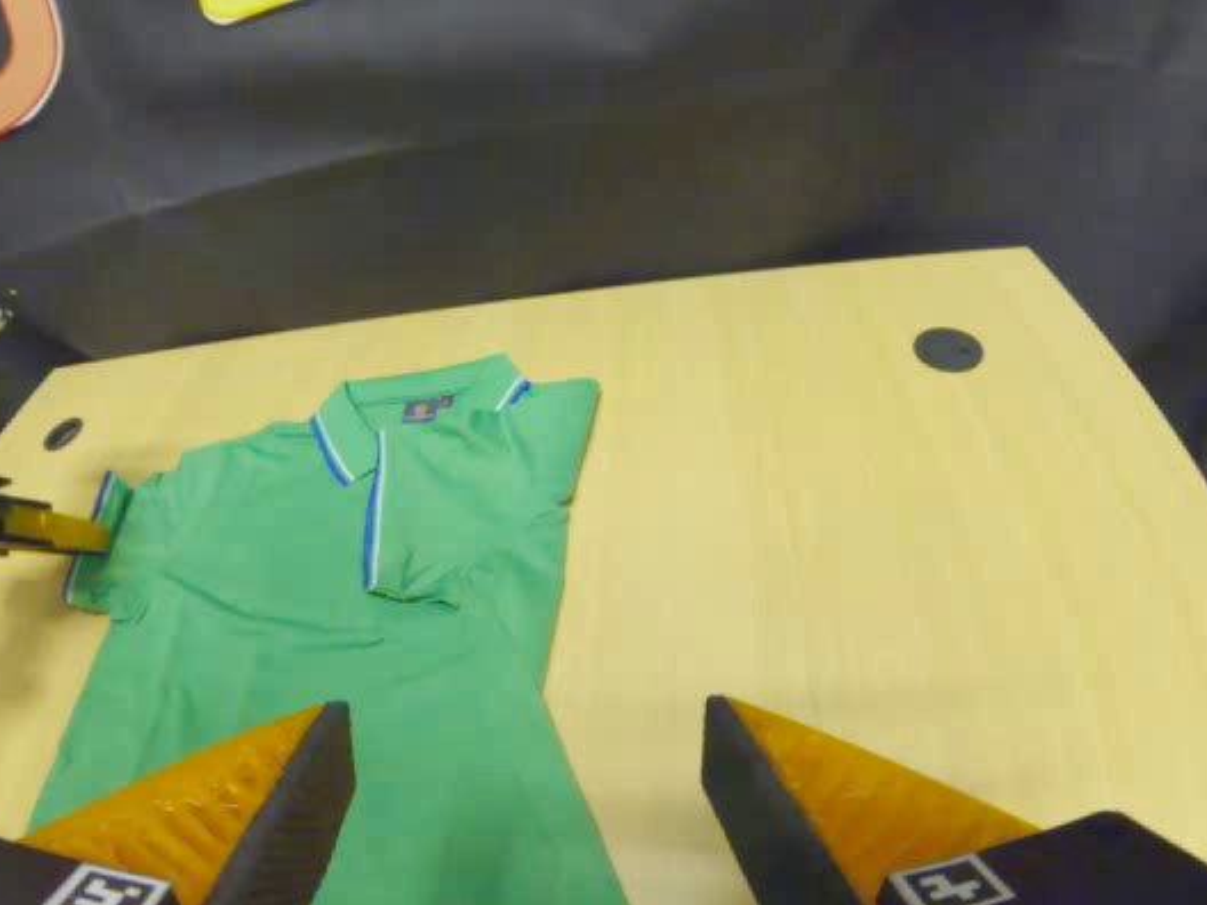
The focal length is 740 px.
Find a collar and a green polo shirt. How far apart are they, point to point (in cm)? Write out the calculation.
Collar: pixel (485, 382), depth ≈ 57.4 cm
Green polo shirt: pixel (334, 565), depth ≈ 44.9 cm
Offset across the image ≈ 16.3 cm
Depth offset = 57.4 − 44.9 = 12.5 cm
Total distance = √(offset across the image² + depth offset²) = √(16.3² + 12.5²) = 20.5 cm
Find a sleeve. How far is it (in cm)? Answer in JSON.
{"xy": [476, 485], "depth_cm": 48.0}
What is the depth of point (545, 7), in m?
0.477
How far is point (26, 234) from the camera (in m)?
0.676
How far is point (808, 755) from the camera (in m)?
0.114
